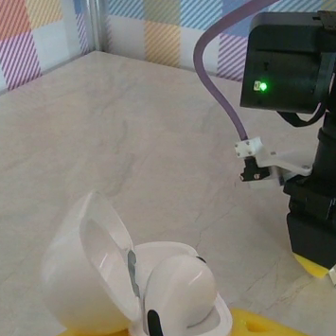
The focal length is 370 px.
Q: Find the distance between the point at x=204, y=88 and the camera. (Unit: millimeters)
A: approximately 702 millimeters
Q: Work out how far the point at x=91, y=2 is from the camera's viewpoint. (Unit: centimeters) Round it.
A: approximately 82 centimeters
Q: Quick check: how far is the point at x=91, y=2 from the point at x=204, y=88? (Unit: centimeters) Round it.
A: approximately 33 centimeters
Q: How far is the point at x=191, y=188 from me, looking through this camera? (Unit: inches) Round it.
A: approximately 18 inches
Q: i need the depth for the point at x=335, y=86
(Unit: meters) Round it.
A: approximately 0.28 meters
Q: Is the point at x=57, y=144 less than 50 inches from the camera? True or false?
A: true
